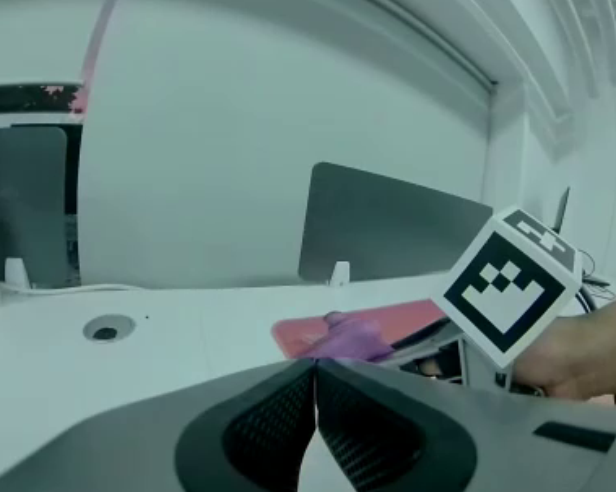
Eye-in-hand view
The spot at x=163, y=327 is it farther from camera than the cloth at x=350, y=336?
yep

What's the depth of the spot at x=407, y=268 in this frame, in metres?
0.625 metres

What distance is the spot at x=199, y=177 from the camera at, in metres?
0.589 metres

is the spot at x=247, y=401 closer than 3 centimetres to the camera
nope

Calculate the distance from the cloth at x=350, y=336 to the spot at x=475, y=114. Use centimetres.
140.7 centimetres

